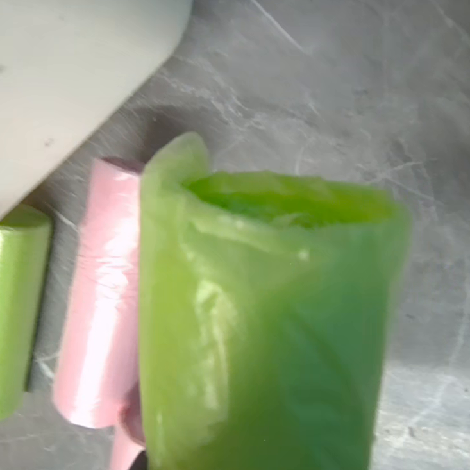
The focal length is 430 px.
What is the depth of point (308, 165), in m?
0.205
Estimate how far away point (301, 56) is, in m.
0.202
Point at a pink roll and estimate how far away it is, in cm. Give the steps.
Position in the image: (99, 357)
Edges: (88, 426), (131, 163)
Size in the image = √((131 - 88)² + (426 - 163)²) = 266 px
Actual size ≈ 12.9 cm
Depth = focal length × actual size / size in the image = 430 × 12.9 / 266 = 20.9 cm
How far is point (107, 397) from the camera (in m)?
0.224
